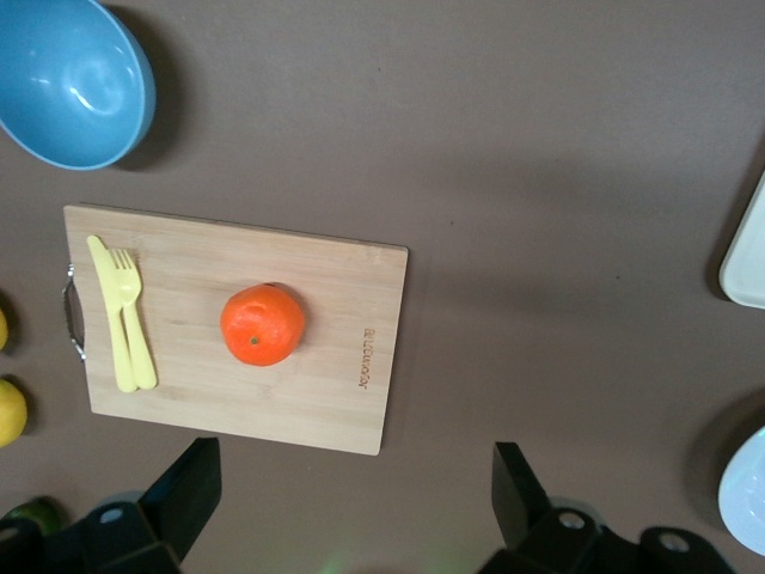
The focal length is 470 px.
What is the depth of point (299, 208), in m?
0.44
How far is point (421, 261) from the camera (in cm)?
44.9
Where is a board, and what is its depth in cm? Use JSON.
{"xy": [346, 299], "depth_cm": 45.4}
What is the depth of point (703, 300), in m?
0.45
